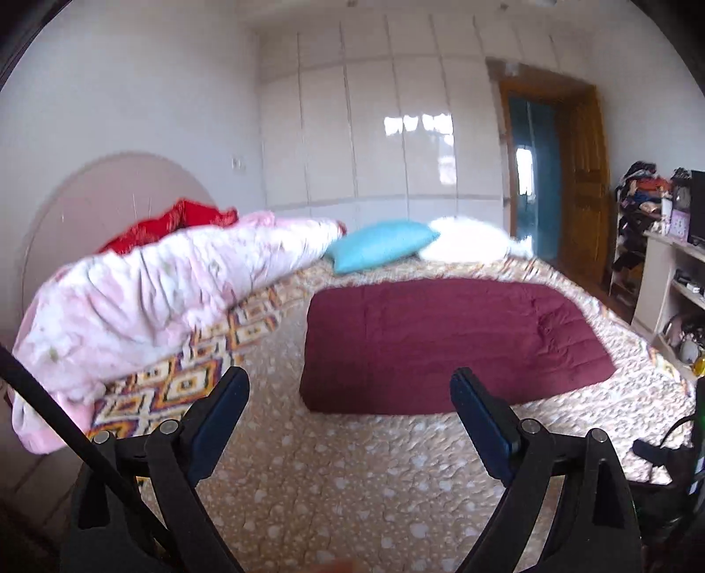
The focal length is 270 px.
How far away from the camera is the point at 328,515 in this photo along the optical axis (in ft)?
0.664

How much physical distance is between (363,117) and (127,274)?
2.150 meters

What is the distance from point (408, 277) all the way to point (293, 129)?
1.955 meters

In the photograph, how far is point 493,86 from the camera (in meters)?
1.986

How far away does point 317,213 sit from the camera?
2341 millimetres

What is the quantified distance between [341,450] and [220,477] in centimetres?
15.5

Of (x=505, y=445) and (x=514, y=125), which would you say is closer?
(x=505, y=445)

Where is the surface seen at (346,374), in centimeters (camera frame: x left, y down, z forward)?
(0.5, 11.1, 36.2)

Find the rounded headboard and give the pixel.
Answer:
(102, 194)

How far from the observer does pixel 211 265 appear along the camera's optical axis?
2.298ft

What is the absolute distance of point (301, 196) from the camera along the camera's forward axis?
2305 mm

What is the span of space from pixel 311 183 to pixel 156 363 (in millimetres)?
2086

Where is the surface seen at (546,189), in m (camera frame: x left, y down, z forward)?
(-2.413, -1.286, 2.510)

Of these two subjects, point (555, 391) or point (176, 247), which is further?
point (176, 247)

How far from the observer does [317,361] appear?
0.381 metres

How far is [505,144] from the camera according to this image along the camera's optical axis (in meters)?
2.186

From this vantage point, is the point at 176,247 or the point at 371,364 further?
the point at 176,247

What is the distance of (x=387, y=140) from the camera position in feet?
6.502
